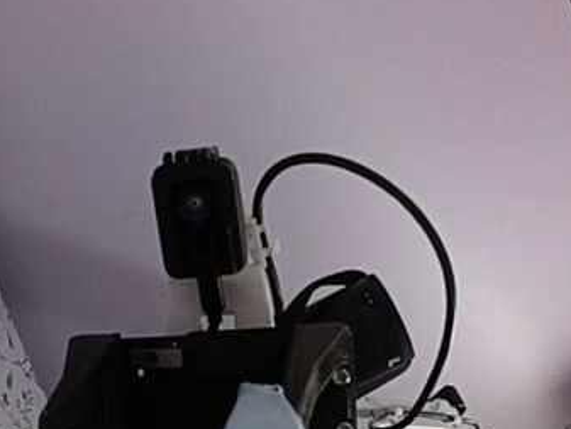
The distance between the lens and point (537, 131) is 81.7 centimetres.
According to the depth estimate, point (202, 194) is 23.6 centimetres from the camera.
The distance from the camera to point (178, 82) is 71.0 centimetres.
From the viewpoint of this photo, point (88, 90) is 68.6 centimetres away.
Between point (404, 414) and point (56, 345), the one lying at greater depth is point (56, 345).
